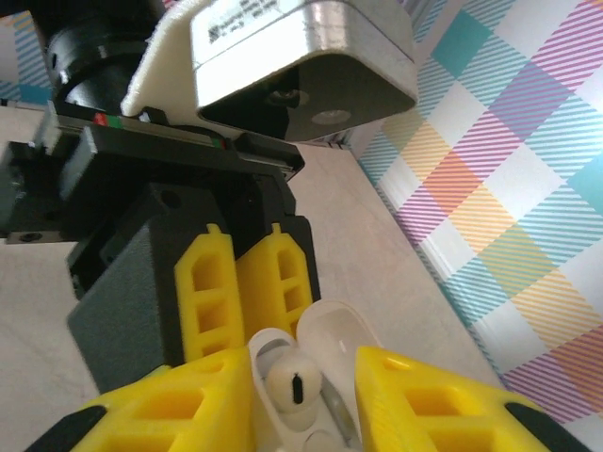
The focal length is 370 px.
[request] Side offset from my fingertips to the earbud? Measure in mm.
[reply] 2 mm left
